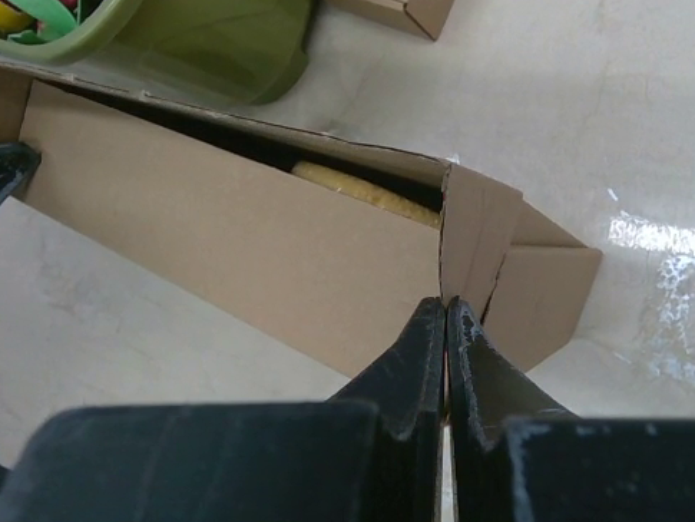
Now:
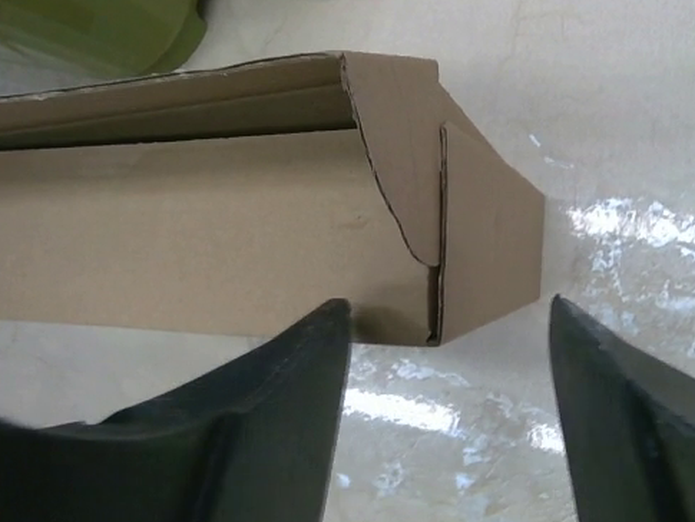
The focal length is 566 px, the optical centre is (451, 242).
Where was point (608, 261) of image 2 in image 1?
[675, 314]
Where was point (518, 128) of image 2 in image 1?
[597, 181]
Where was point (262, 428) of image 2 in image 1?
on the gripper
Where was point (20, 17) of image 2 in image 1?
[161, 61]
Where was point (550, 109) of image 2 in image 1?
[630, 166]
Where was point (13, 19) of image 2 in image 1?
[155, 63]
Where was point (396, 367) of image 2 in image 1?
hidden
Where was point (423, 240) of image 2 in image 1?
moved
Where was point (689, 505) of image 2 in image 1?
on the gripper
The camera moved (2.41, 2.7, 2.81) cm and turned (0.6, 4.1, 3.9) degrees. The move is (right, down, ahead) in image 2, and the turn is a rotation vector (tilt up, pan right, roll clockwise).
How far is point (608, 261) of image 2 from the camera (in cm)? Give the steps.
Same point in image 1: (675, 314)
Lens distortion: small
Corrected for the turn = (675, 314) rotated by (-0.6, -4.1, -3.9) degrees = (634, 304)
Disparity in y = 304 - 261 = 43 px
Pixels from centre = 304 - 242 = 62 px
Depth = (focal length × move down - pixels from centre × move ahead) / disparity = (566 × 2.7 - 62 × 2.81) / 43 = (1528.2 - 174.22) / 43 = 1353.98 / 43 = 31.5 cm
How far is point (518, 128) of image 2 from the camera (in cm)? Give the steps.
Same point in image 1: (597, 181)
Lens distortion: small
Corrected for the turn = (597, 181) rotated by (-0.6, -4.1, -3.9) degrees = (550, 180)
Disparity in y = 180 - 128 = 52 px
Pixels from centre = 180 - 242 = -62 px
Depth = (focal length × move down - pixels from centre × move ahead) / disparity = (566 × 2.7 - (-62) × 2.81) / 52 = (1528.2 - (-174.22)) / 52 = 1702.42 / 52 = 32.7 cm
